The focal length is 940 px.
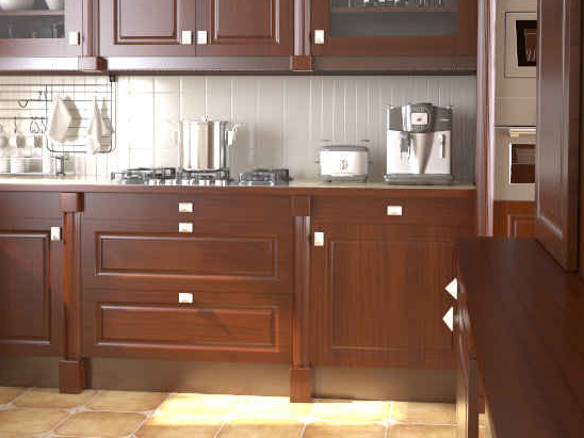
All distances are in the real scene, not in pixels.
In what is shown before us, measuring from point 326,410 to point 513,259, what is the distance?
6.11 feet

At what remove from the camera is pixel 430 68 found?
11.7 ft

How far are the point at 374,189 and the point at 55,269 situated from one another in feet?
4.22

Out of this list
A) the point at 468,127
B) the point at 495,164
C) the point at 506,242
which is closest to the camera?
the point at 506,242

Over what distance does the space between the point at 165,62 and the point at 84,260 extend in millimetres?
836

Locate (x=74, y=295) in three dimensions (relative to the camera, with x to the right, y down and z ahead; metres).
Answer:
(-0.84, 0.29, 3.70)

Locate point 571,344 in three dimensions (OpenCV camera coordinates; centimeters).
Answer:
(32, 14, 109)

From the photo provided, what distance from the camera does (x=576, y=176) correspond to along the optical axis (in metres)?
1.58

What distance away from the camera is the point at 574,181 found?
5.19ft

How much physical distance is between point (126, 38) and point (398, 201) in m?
1.26

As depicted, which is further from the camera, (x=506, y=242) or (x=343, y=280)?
(x=343, y=280)

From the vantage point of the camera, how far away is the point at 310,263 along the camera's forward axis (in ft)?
11.7

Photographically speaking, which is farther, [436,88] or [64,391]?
[436,88]

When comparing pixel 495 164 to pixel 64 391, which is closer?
pixel 495 164

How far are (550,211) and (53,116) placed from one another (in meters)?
2.85

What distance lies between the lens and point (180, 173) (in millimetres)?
3826

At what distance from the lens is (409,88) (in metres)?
4.02

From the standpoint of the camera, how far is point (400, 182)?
3.62 metres

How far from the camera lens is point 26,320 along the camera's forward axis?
148 inches

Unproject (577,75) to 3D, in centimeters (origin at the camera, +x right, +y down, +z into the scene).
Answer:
(48, -24, 156)

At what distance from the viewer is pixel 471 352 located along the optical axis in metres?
1.52

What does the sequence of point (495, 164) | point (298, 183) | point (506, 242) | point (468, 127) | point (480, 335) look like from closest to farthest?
point (480, 335), point (506, 242), point (495, 164), point (298, 183), point (468, 127)

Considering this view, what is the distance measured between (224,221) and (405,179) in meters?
0.71
